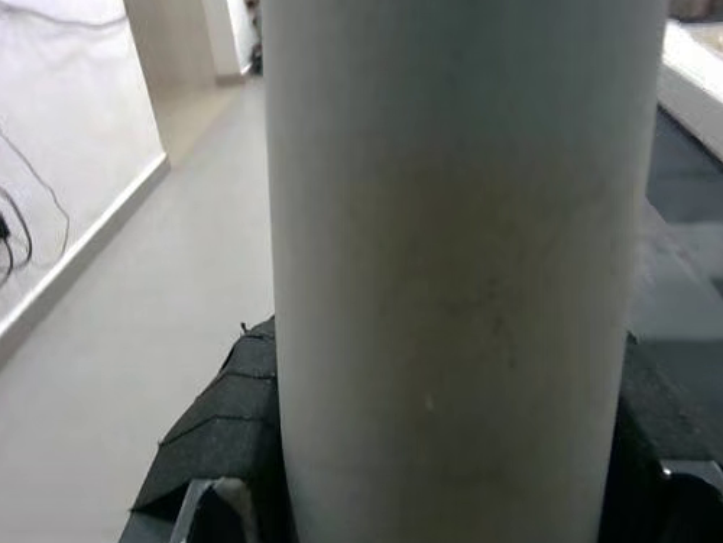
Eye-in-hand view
What's the range from the camera to point (689, 245)?
29.4 centimeters

Tell me the distance between the camera and point (177, 466).
6.3 centimeters

What's the range from the camera to point (548, 523)?
6.0 centimeters

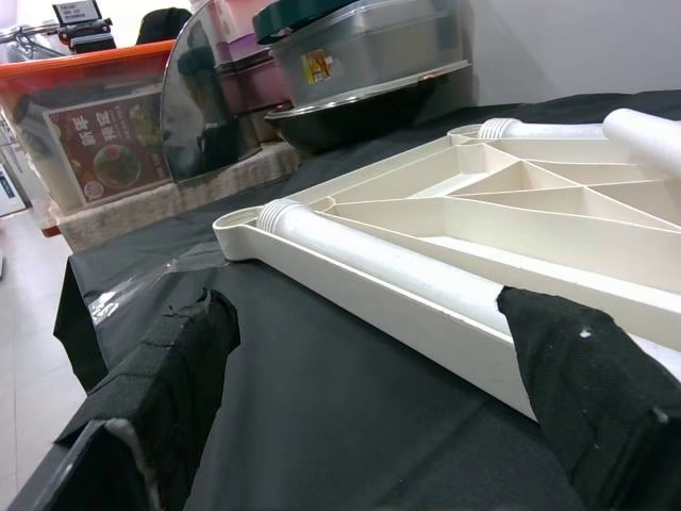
What's the range from the camera to point (308, 26)?
80.7 centimeters

Tell me the distance between the camera and point (127, 49).
87.8 centimeters

What's the range from the camera to point (376, 320)?
25.7 centimeters

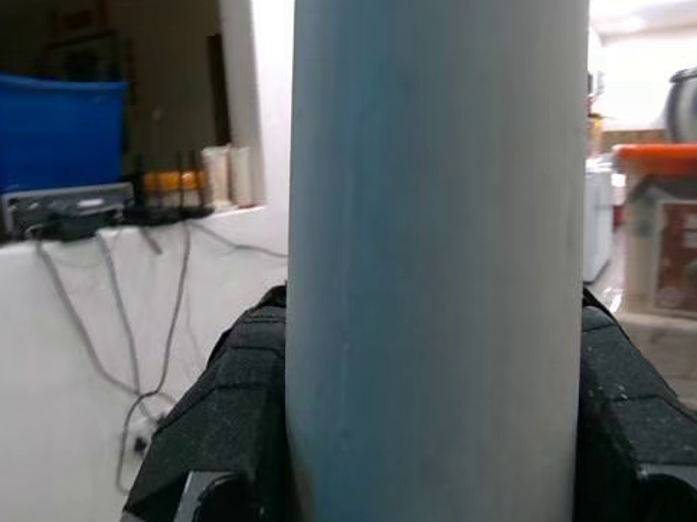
What's the range from the camera to point (267, 309)?
8.5 centimeters

Tell me the distance between the camera and point (650, 465).
5.8 centimeters

What's the range from the camera to point (370, 420)?
6.1 centimeters

